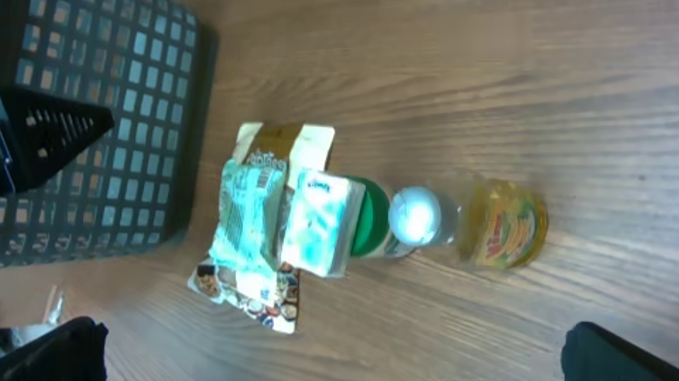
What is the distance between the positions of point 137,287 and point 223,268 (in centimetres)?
28.9

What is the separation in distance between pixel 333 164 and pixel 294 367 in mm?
223

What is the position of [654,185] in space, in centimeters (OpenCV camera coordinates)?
(21.4, -0.3, 30.6)

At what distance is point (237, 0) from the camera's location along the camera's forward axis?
2.136ft

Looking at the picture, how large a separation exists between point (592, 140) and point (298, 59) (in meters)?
0.342

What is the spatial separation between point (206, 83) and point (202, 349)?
0.364 metres

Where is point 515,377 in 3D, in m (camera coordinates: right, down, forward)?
(0.135, 0.143, 0.350)

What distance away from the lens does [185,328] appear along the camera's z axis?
0.635 m

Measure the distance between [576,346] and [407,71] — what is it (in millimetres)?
385

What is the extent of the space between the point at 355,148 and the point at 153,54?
298 millimetres

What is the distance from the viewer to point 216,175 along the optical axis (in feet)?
2.060

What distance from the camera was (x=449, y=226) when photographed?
242 mm

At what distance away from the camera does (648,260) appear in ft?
0.995

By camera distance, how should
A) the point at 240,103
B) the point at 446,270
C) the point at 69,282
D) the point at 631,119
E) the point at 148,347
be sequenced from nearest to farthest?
the point at 631,119
the point at 446,270
the point at 240,103
the point at 148,347
the point at 69,282

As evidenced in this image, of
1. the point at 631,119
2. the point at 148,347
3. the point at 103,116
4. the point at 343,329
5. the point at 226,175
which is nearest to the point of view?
the point at 631,119

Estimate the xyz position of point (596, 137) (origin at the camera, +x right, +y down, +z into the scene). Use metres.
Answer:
(0.189, -0.039, 0.332)

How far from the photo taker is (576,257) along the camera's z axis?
33.2cm

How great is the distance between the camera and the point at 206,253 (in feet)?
2.048

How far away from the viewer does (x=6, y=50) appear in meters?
0.446

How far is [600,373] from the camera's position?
0.083 m

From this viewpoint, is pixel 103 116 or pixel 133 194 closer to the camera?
pixel 103 116

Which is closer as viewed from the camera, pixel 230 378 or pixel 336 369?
pixel 336 369
